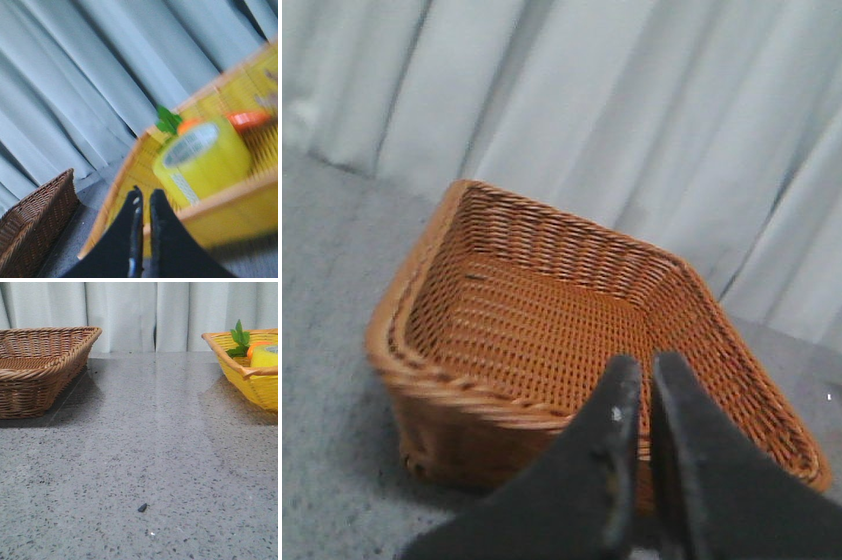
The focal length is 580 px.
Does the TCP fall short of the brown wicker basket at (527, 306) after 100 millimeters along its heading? yes
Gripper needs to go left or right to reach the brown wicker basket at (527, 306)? left
